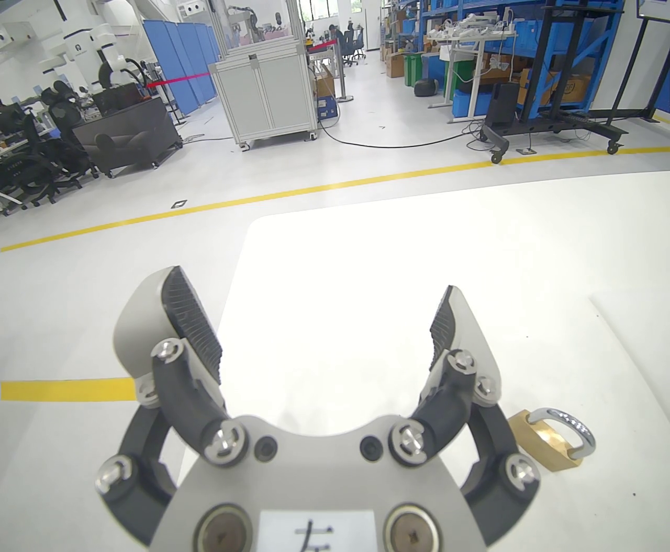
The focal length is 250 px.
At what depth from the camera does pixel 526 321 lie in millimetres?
250

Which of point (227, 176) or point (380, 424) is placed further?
point (227, 176)

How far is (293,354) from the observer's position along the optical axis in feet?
0.862

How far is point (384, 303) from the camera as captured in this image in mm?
290

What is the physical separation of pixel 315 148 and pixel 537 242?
272.5 cm

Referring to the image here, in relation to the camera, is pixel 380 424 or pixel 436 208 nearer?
pixel 380 424

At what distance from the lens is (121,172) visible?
3.191 meters

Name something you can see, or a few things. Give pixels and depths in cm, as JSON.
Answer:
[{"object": "lock", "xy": [547, 442], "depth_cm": 15.7}, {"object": "silver shackle", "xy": [572, 423], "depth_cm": 13.8}]

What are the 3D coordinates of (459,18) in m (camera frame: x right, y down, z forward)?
(1.816, -3.501, 3.071)

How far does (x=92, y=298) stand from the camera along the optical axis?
1476mm

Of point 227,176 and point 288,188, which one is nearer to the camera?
point 288,188

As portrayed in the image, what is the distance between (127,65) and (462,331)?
14.483 ft

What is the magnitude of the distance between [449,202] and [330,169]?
2030mm

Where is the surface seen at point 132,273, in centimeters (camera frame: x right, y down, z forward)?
(-126.4, -2.3, 159.1)

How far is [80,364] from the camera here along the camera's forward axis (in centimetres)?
114.6

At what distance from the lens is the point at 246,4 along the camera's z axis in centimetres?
248.6

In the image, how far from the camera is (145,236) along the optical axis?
1.904 metres

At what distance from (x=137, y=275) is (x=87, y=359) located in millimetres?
585
